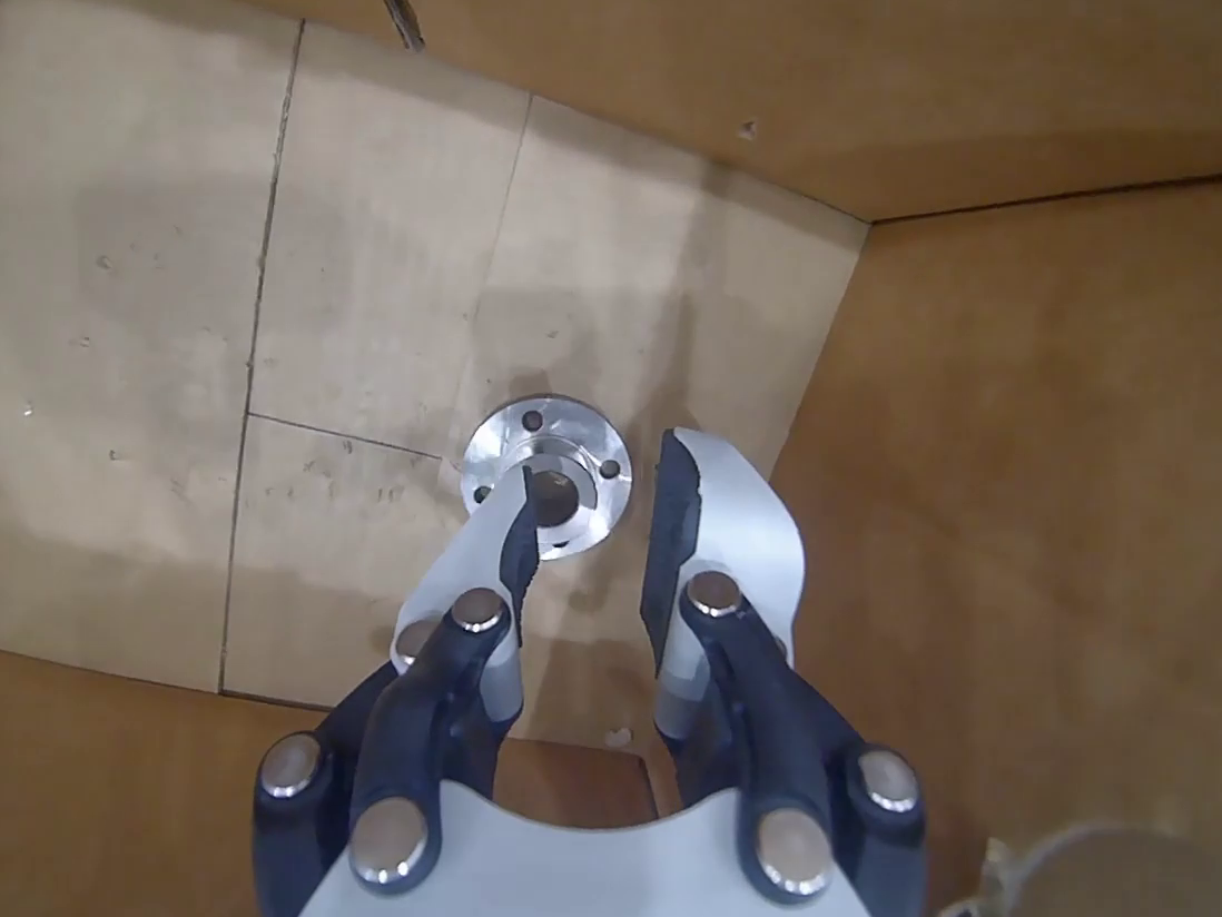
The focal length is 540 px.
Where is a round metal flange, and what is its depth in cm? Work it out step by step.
Location: (584, 431)
Opposite edges: (477, 428), (623, 514)
Size in pixels = √((623 − 477)² + (514 − 428)²) = 169 px
Real size ≈ 5.5 cm
Distance = focal length × real size ÷ size in pixels = 540 × 5.5 ÷ 169 = 17.6 cm
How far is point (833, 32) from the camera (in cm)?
8.2
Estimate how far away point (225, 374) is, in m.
0.159
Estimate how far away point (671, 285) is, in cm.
16.7
